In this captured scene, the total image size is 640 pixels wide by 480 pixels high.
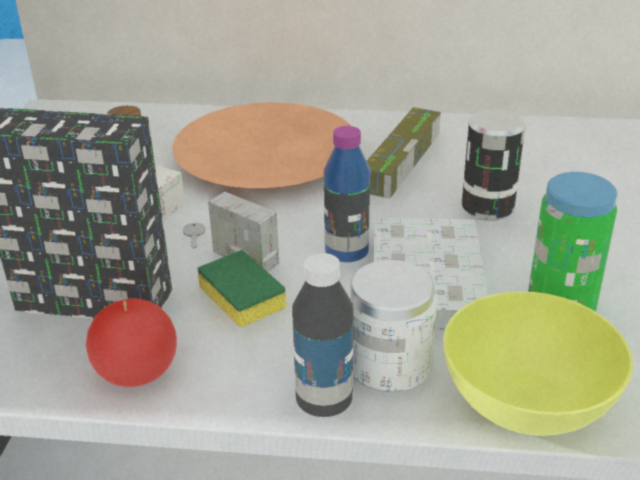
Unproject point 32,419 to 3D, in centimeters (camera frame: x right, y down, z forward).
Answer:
(-26.5, 16.5, 78.6)

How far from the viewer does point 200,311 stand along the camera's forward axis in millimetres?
908

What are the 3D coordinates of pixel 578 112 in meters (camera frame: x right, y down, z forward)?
(0.402, -0.198, 1.328)

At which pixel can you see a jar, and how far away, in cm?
[574,237], 81.2 cm

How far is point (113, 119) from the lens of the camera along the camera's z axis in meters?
0.818

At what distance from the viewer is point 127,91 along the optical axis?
54.88 inches

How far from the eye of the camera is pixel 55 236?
2.776ft

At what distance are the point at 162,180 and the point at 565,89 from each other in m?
0.647

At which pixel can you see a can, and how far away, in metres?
(492, 164), 1.000 metres

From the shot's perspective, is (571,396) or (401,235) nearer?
(571,396)

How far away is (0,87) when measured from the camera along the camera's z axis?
303.0 cm

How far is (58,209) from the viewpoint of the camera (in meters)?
0.827

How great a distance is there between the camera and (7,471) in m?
1.568

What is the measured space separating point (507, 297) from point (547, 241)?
70 millimetres

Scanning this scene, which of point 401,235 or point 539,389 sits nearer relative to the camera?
point 539,389

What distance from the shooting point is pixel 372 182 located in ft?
3.582

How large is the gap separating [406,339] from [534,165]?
1.617ft

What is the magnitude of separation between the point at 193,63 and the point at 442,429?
80.5 cm

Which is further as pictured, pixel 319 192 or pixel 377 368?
pixel 319 192
